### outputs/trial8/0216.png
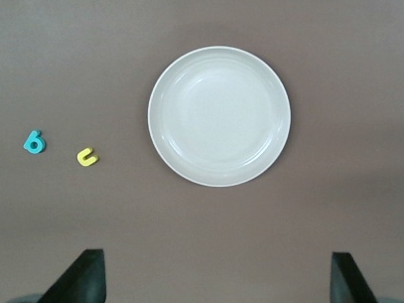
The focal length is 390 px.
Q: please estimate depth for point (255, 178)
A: About 57.5cm.
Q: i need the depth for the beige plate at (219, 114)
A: About 55.3cm.
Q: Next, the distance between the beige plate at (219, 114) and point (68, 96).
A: About 22.1cm.
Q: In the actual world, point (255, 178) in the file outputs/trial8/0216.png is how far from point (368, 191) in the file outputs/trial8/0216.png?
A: About 17.3cm.
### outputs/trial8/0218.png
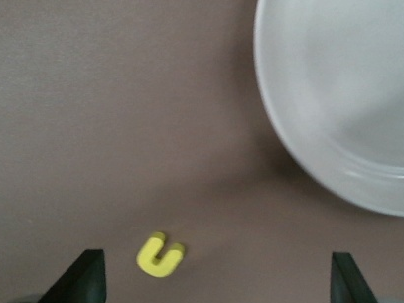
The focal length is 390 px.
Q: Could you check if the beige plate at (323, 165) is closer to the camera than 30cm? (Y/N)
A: Y.
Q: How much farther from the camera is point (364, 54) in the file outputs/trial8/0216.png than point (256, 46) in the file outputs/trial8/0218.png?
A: 32.9cm.
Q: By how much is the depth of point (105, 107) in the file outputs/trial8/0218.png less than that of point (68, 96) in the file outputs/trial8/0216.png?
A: 34.2cm.
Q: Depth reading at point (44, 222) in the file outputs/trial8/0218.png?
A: About 25.6cm.
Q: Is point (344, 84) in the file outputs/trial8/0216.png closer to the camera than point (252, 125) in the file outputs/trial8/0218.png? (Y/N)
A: N.
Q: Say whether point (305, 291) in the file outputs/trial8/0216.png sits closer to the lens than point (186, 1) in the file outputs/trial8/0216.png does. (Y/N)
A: N.
